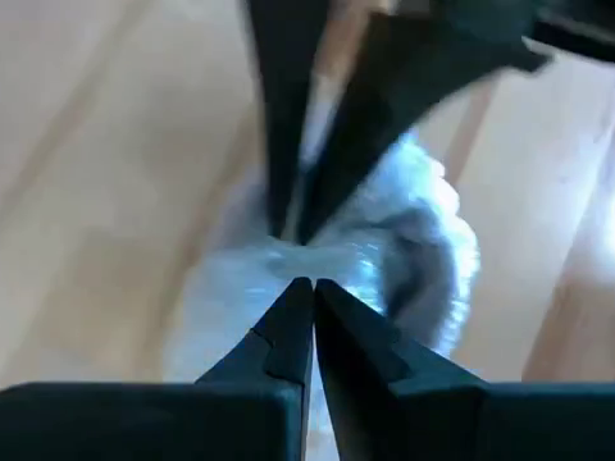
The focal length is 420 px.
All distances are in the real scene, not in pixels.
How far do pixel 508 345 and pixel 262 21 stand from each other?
223 millimetres

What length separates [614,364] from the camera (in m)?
0.247

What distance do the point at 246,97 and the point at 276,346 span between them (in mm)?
157

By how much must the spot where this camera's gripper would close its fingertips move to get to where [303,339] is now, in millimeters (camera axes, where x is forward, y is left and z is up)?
(-38, 6, 0)

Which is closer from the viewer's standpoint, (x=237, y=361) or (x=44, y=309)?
(x=237, y=361)

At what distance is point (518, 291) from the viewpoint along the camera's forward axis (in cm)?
23.3

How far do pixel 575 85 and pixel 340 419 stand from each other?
24.6 centimetres

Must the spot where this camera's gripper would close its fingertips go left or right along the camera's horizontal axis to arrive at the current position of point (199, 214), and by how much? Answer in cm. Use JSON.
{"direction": "left", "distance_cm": 5.6}

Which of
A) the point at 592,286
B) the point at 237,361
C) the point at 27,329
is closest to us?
the point at 237,361

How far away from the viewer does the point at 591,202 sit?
243 mm

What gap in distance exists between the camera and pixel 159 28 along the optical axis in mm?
190

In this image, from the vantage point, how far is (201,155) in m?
0.195

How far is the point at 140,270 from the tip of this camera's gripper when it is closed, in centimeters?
11.4

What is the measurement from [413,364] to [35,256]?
0.179 m

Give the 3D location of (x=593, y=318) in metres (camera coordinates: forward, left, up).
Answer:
(0.244, -0.163, -0.050)

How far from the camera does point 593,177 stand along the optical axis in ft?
0.799

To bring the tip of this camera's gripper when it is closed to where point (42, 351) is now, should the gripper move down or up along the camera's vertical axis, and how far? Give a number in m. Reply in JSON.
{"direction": "down", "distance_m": 0.035}

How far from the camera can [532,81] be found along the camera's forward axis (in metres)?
0.234

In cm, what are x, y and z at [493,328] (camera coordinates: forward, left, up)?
(23.0, -10.1, -5.3)

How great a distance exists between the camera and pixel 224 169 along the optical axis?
19.7 cm

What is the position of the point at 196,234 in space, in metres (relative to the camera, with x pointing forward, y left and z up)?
(0.194, 0.053, -0.002)

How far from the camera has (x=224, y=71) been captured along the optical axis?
197mm

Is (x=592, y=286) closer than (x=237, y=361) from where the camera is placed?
No

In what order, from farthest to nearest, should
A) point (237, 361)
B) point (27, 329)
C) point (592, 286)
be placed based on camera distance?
point (592, 286), point (27, 329), point (237, 361)

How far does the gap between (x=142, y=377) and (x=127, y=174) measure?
9.4 cm

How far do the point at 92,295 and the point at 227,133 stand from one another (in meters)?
0.097
